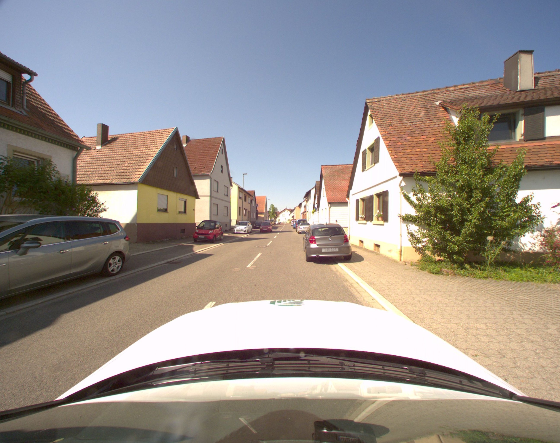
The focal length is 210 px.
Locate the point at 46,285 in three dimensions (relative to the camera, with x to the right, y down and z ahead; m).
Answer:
(-4.80, 1.30, 4.25)

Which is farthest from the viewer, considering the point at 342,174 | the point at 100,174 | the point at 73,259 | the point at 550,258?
the point at 342,174

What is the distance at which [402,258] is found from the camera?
7.53 meters

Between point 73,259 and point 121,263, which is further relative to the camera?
point 121,263

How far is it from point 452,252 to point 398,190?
2606 millimetres

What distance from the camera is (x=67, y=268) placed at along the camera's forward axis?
15.2 feet

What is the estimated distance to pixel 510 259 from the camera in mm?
6613

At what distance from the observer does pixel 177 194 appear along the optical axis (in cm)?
1658

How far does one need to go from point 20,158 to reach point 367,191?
46.8 feet

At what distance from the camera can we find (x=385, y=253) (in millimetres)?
8894

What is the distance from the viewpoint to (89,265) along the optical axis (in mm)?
5091

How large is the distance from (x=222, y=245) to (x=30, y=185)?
848cm

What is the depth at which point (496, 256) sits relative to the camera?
22.1 feet

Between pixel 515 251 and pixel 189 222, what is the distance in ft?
64.7

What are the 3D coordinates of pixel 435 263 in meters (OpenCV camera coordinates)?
(4.85, 1.35, 6.70)

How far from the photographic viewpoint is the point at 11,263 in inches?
146

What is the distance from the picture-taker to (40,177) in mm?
6679

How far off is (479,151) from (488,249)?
274 centimetres

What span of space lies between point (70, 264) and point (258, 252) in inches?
266

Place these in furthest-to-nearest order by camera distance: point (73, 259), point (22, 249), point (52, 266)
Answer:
1. point (73, 259)
2. point (52, 266)
3. point (22, 249)

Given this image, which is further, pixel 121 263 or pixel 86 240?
pixel 121 263

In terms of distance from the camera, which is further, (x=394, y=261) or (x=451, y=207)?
(x=394, y=261)

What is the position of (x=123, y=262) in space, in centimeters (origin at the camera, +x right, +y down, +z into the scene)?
(-482, 124, 630)
